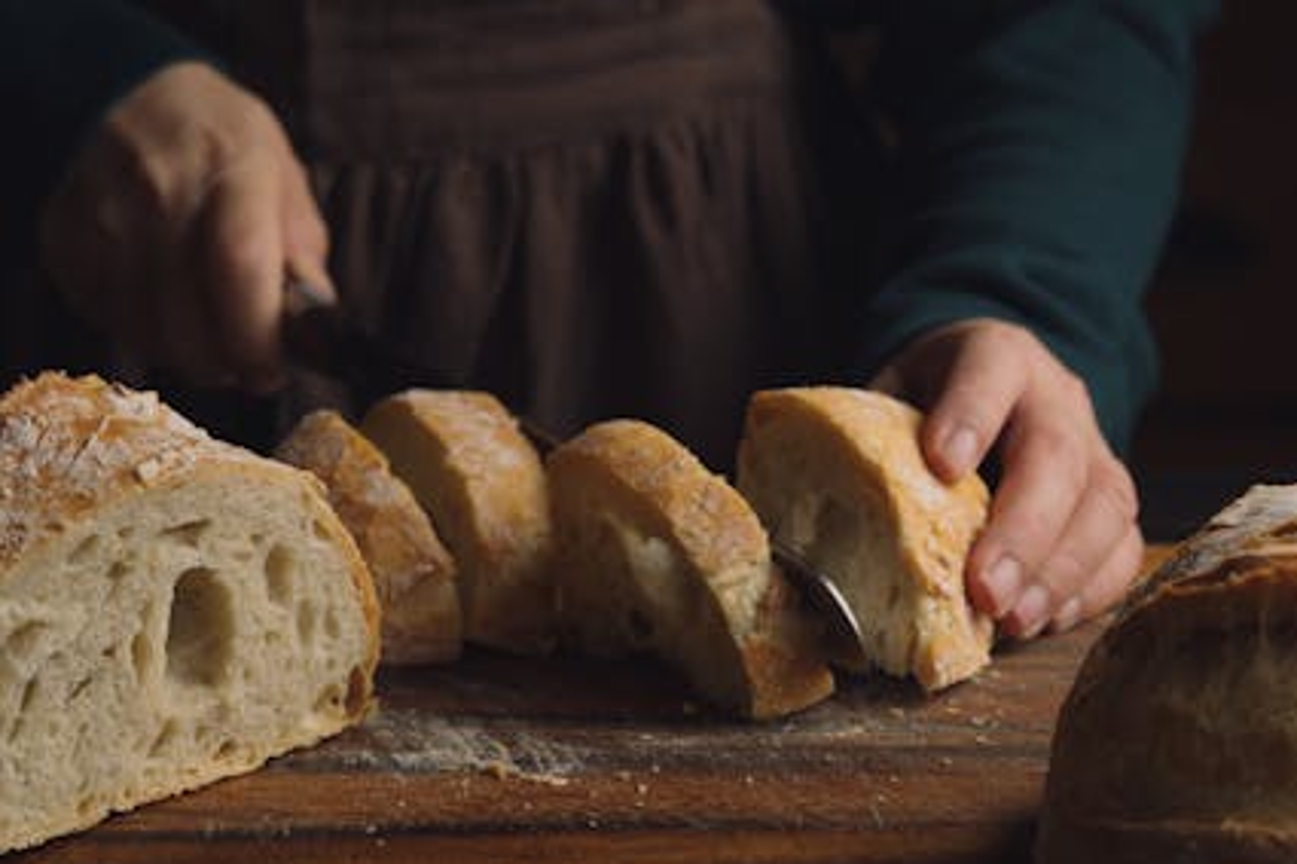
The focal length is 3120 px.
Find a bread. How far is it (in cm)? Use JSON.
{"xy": [871, 523], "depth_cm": 95.3}
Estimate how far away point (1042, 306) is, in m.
1.090
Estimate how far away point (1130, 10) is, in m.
1.167
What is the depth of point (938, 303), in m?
1.078
